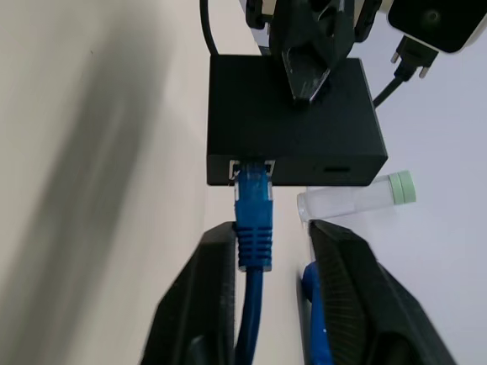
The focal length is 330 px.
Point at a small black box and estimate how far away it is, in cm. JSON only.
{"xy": [325, 143], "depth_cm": 10.8}
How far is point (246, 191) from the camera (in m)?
0.10
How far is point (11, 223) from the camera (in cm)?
10.8
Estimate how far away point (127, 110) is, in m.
0.19
